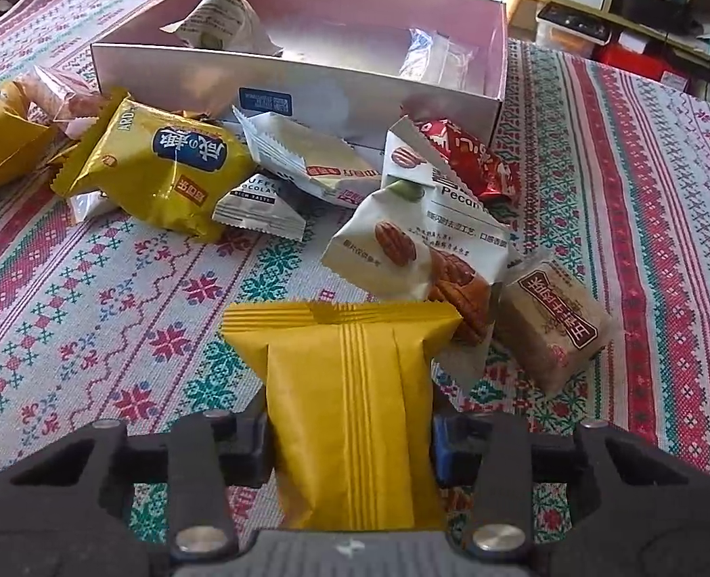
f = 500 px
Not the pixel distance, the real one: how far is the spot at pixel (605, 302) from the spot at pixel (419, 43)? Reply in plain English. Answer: From the spot at pixel (605, 302) to the spot at pixel (419, 43) it is 22.3 centimeters.
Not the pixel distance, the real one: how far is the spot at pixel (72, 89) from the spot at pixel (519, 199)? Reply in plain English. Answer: From the spot at pixel (72, 89) to the spot at pixel (519, 199) it is 26.3 centimeters.
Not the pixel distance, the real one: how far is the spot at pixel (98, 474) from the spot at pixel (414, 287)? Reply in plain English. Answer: From the spot at pixel (98, 474) to the spot at pixel (414, 287) it is 11.5 centimeters.
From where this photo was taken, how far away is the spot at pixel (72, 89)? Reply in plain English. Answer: As far as I can tell, the spot at pixel (72, 89) is 24.7 centimeters from the camera.
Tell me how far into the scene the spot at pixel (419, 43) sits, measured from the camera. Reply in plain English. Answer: As far as I can tell, the spot at pixel (419, 43) is 32.5 centimeters from the camera.
